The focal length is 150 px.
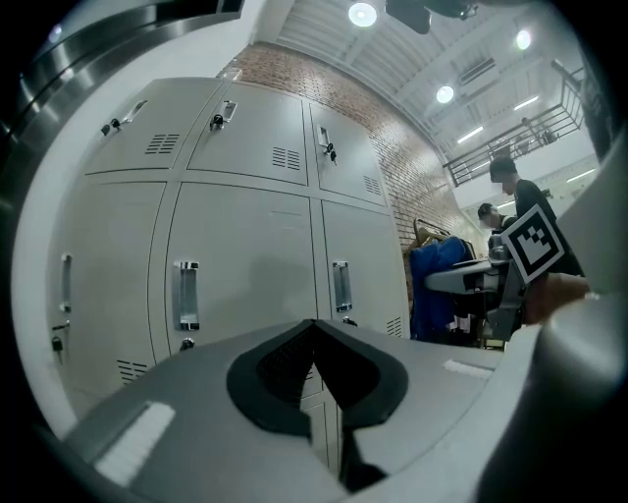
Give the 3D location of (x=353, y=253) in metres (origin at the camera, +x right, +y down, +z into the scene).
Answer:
(0.093, 0.008, 0.345)

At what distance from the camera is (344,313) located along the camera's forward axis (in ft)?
0.979

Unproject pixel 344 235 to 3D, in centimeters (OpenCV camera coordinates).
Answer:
(7.2, -3.6, 34.5)

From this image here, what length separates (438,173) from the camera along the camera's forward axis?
324.8 centimetres

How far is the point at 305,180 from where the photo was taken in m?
0.330

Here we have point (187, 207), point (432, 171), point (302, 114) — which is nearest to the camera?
point (187, 207)

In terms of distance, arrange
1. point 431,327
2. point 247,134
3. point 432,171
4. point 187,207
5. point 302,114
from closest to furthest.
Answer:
point 431,327
point 187,207
point 247,134
point 302,114
point 432,171

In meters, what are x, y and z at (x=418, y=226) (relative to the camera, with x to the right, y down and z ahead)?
(0.906, -0.211, 1.131)

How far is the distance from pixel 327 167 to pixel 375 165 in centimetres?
25.7

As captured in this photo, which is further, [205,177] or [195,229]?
[205,177]

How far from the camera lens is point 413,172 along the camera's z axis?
90.72 inches

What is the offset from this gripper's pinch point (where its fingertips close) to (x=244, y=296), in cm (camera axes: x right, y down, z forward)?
(-12.1, 2.1, 11.3)

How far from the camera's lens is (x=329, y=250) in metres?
0.316

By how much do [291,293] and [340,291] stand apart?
0.347 ft

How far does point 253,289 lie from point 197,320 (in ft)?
0.339

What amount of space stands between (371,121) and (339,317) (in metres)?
3.272

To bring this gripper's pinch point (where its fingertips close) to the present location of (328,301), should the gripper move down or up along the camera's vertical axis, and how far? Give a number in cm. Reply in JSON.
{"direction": "down", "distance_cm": 4.8}

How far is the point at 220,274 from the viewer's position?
21.2 cm

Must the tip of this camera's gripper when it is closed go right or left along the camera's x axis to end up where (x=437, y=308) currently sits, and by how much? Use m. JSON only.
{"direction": "right", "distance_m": 0.174}

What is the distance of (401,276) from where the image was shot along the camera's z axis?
41.6 centimetres

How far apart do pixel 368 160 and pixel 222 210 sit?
20.52 inches

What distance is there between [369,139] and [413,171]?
2.606 metres

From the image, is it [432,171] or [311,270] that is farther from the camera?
[432,171]

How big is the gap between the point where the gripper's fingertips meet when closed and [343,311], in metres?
0.211

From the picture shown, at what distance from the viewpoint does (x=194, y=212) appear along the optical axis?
209 millimetres

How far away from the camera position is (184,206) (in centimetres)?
20.3

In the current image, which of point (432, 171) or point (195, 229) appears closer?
point (195, 229)
